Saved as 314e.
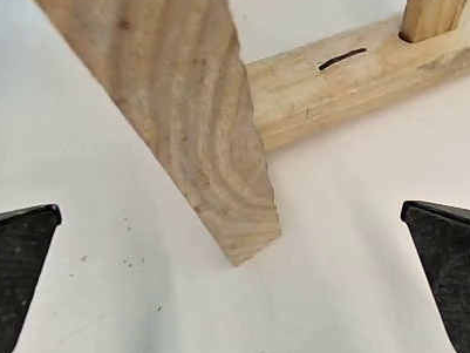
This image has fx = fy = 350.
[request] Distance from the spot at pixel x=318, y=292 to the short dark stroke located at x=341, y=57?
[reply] 104 mm.
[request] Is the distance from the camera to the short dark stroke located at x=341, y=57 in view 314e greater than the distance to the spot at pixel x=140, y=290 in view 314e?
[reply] Yes.
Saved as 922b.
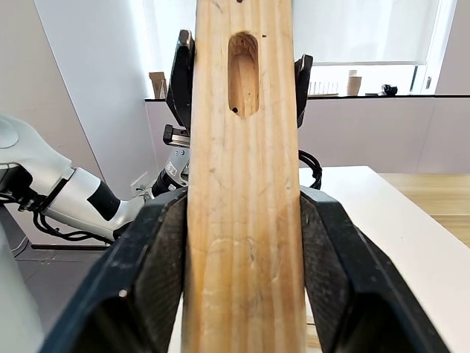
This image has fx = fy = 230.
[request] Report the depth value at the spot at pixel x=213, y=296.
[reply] 72 mm.
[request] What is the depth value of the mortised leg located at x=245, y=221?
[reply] 78 mm.
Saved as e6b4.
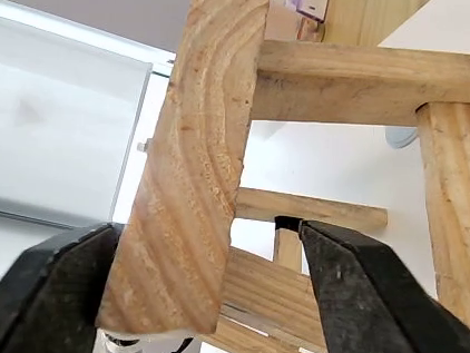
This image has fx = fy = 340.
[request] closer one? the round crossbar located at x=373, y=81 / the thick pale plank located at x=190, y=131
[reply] The thick pale plank.
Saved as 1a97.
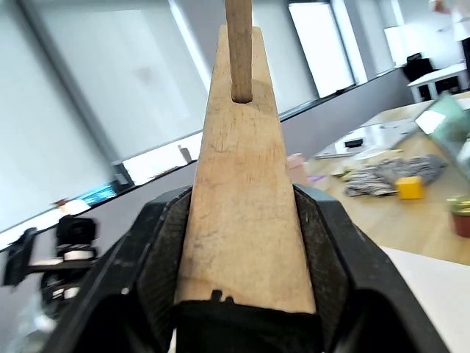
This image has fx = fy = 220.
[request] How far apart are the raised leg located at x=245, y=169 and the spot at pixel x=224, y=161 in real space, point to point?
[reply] 10 mm.
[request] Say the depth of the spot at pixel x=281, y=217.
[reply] 79 mm.
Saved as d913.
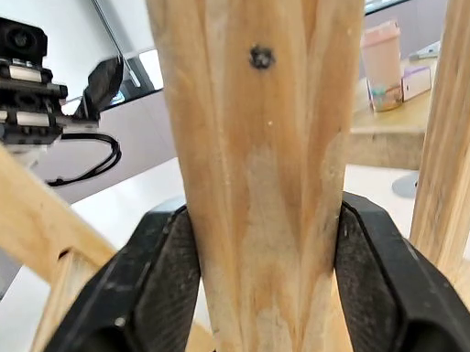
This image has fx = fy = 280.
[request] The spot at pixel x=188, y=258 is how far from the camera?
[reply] 78 mm.
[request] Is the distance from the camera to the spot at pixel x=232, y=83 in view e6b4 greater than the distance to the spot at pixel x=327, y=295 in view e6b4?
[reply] Yes.
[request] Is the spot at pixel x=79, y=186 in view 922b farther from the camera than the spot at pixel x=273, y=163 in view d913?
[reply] Yes.
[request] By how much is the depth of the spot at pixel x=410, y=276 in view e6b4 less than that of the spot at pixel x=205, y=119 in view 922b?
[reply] 25 mm.
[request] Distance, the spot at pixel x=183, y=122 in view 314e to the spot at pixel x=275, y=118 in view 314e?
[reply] 74 mm.
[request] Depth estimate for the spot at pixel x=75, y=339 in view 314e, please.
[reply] 130 mm.
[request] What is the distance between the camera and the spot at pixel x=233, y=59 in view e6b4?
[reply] 108 mm.
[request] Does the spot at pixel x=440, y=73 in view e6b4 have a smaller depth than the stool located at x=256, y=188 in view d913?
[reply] No.
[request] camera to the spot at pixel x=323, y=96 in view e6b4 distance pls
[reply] 138 mm.
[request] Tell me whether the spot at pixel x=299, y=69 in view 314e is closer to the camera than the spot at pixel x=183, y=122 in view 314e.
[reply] No.
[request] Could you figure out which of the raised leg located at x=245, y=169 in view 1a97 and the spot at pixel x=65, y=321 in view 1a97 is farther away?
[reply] The raised leg located at x=245, y=169 in view 1a97.
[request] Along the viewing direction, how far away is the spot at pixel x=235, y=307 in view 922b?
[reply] 71 mm.
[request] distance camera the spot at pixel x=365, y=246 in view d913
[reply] 61 mm.
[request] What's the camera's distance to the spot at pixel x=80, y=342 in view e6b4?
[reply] 67 mm.
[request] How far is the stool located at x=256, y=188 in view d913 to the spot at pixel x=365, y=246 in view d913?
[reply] 29 mm.
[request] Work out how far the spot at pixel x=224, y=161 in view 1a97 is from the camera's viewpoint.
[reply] 97 mm.
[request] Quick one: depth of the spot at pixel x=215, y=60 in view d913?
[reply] 62 mm.
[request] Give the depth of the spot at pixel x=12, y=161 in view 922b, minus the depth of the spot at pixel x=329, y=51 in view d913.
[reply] 211 mm.
